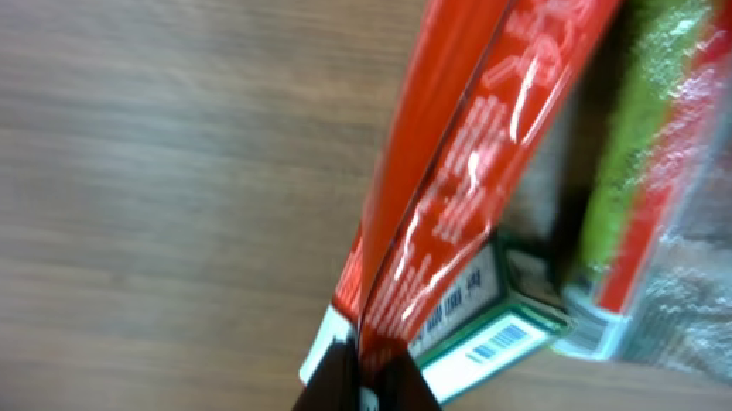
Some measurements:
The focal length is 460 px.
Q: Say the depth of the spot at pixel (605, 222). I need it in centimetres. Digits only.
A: 12.7
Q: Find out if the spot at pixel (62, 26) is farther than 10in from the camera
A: No
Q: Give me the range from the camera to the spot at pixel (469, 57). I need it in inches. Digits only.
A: 2.9
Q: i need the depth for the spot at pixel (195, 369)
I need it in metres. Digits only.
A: 0.229
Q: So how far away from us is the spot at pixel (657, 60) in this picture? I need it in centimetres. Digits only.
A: 10.0
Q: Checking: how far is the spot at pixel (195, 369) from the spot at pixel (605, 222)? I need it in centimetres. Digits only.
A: 19.8
